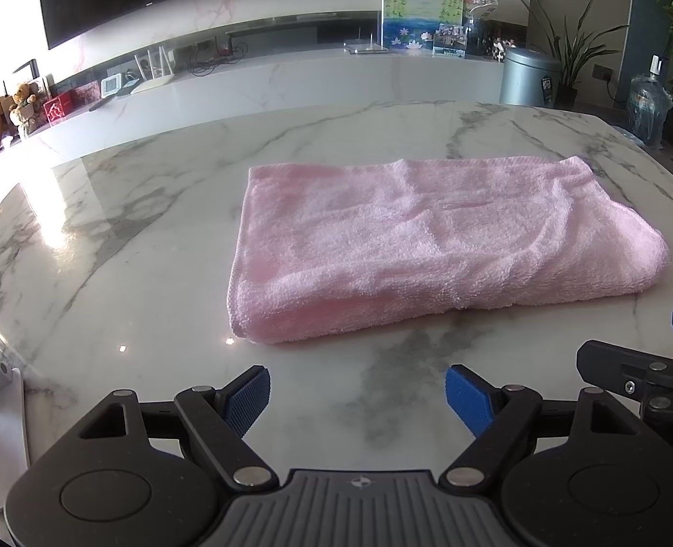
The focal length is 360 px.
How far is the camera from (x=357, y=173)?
0.941 ft

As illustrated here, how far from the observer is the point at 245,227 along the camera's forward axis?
247 mm

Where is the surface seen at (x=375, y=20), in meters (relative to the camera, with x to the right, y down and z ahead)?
(0.144, -1.079, 1.267)

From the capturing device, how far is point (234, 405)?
0.324 feet

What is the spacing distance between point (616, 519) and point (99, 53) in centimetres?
180.6

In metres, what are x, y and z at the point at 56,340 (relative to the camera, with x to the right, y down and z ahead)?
(-0.193, 0.043, 0.191)

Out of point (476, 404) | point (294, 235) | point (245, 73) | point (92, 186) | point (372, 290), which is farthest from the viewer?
point (245, 73)

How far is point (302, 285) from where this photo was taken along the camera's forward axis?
0.591ft

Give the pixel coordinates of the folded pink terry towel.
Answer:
(429, 249)

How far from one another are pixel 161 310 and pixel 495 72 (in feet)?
4.941

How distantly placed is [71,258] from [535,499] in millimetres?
341

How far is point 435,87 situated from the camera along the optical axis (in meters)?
1.274

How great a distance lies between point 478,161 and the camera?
28.1 cm

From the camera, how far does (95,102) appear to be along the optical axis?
117.4 centimetres

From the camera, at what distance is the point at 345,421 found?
15.3cm

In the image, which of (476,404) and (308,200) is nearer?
(476,404)

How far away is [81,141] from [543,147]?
1.604m

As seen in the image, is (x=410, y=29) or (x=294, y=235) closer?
(x=294, y=235)
